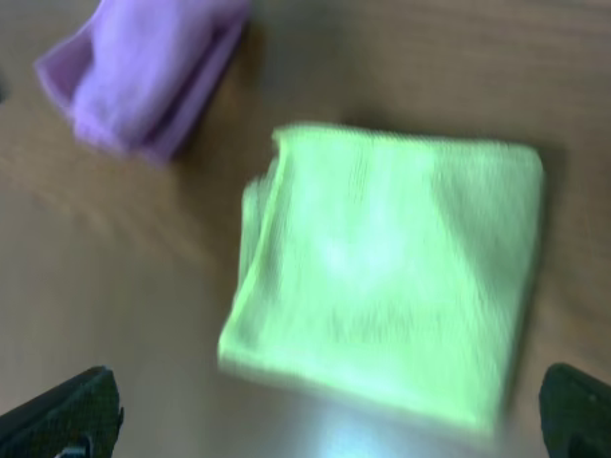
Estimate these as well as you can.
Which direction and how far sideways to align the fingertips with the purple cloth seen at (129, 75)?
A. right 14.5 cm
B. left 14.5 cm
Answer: B.
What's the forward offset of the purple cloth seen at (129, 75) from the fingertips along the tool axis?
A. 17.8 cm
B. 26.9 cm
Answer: B.
